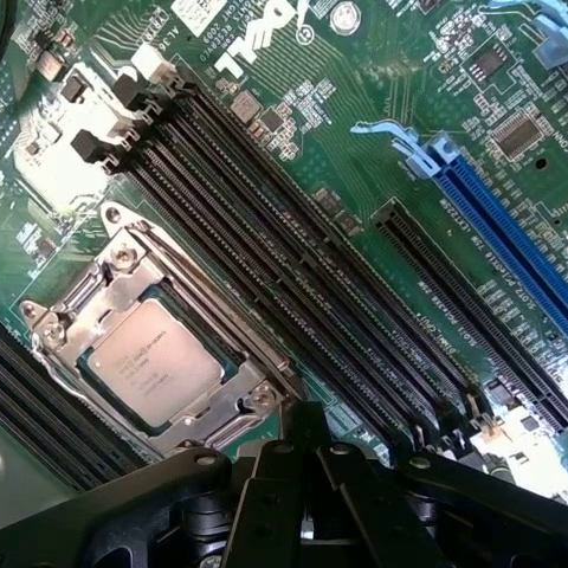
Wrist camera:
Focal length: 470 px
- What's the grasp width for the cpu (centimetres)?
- Approximately 3.9 cm
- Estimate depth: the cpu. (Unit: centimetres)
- Approximately 16.9 cm
